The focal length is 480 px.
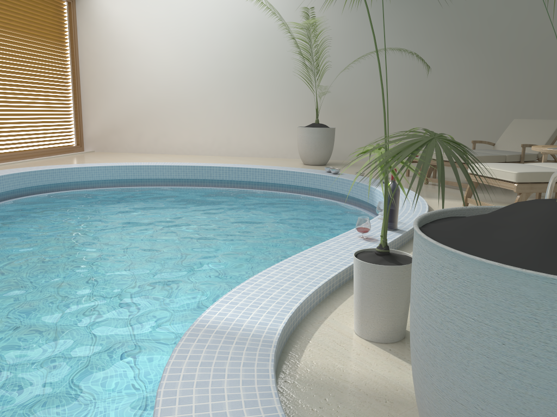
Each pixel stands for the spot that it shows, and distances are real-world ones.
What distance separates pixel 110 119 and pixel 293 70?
3.84 m

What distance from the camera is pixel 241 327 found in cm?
184

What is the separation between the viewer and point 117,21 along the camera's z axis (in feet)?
30.7

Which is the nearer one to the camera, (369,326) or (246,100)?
(369,326)

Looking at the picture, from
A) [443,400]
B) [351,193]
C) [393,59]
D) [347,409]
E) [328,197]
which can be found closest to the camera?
[443,400]

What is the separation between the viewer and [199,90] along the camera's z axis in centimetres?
940

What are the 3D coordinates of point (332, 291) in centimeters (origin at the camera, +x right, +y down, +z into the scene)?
(27, 42, 242)

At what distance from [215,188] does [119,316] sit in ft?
15.2

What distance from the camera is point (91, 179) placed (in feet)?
22.5

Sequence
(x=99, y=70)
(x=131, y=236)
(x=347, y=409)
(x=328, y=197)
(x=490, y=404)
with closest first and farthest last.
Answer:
(x=490, y=404)
(x=347, y=409)
(x=131, y=236)
(x=328, y=197)
(x=99, y=70)

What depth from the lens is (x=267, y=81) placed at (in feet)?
30.1

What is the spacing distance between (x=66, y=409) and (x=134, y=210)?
3813 mm

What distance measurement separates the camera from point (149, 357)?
2.26 m

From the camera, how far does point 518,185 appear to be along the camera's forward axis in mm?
4094

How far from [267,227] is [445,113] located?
5430 mm

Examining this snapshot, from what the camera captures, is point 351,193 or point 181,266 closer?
point 181,266

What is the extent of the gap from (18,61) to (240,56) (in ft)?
12.7

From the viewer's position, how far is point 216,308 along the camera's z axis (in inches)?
78.8

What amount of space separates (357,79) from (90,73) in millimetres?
5272

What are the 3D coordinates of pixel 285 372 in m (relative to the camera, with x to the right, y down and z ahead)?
(0.03, 0.57, 1.68)

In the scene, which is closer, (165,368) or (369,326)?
(165,368)

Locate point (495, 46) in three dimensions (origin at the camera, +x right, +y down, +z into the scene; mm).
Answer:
(3817, -2859, 8495)

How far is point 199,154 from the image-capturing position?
9.65 metres
